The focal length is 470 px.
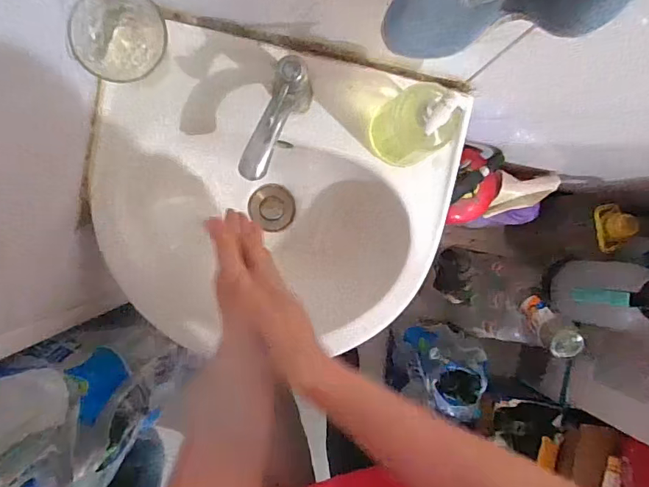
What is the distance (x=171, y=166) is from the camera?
1.864 ft

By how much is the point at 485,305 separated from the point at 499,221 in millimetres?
238

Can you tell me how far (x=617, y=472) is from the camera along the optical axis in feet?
3.311

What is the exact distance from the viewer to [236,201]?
636mm

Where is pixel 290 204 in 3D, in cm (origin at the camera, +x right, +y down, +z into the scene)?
(-4.7, -5.3, 64.7)

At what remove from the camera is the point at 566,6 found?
246 millimetres

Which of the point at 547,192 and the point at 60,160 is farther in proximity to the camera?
the point at 547,192

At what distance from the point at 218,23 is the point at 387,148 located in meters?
0.227

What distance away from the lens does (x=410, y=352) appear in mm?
1132

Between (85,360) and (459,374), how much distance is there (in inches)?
31.48

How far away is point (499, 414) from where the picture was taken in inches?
44.93

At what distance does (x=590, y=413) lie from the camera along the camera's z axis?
1.037m

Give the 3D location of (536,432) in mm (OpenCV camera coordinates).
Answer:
(498, 443, 1099)

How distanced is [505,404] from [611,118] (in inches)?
27.99

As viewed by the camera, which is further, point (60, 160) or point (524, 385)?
point (524, 385)

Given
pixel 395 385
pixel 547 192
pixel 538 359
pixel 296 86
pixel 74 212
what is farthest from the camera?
pixel 538 359

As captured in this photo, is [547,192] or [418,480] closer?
[418,480]

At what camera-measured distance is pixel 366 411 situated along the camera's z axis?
0.405 meters

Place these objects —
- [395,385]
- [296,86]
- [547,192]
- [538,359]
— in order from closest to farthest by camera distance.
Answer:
[296,86]
[547,192]
[395,385]
[538,359]

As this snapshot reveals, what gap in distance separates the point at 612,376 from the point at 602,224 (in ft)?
1.093

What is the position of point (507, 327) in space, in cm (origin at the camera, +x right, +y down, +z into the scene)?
(41.5, 19.1, 106.3)

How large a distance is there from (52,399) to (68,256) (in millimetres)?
173

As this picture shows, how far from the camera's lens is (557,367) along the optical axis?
3.695ft
